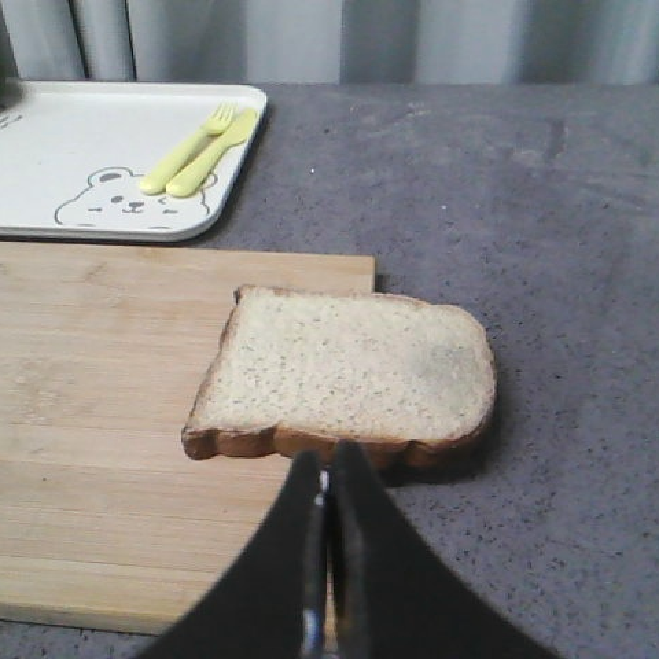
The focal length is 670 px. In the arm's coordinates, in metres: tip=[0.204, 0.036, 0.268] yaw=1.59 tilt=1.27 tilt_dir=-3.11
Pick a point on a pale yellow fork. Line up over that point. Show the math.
Pale yellow fork: at (154, 184)
Going straight down, the gripper lands: below the picture
Error right in the picture ≈ -0.140 m
Error up in the picture ≈ 0.395 m
Picture right, in the arm's axes = (cos(yaw), sin(yaw)) = (cos(1.59), sin(1.59)) = (-0.019, 1.000)
Picture up, in the arm's axes = (-sin(yaw), cos(yaw)) = (-1.000, -0.019)
Move = error right * picture right + error up * picture up = -0.140 * (-0.019, 1.000) + 0.395 * (-1.000, -0.019) = (-0.392, -0.148) m
Goal = tip + move = (0.204, 0.036) + (-0.392, -0.148) = (-0.188, -0.112) m
Length of the move = sqrt((-0.392)^2 + (-0.148)^2) = 0.419 m
Lined up already (within 0.02 m)? 0.419 >= 0.02, so no
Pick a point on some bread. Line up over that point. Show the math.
Bread: at (383, 371)
Going straight down, the gripper lands: below the picture
Error right in the picture ≈ 0.017 m
Error up in the picture ≈ 0.164 m
Picture right, in the arm's axes = (cos(yaw), sin(yaw)) = (cos(1.59), sin(1.59)) = (-0.019, 1.000)
Picture up, in the arm's axes = (-sin(yaw), cos(yaw)) = (-1.000, -0.019)
Move = error right * picture right + error up * picture up = 0.017 * (-0.019, 1.000) + 0.164 * (-1.000, -0.019) = (-0.164, 0.014) m
Goal = tip + move = (0.204, 0.036) + (-0.164, 0.014) = (0.040, 0.050) m
Length of the move = sqrt((-0.164)^2 + 0.014^2) = 0.165 m
Lined up already (within 0.02 m)? 0.165 >= 0.02, so no
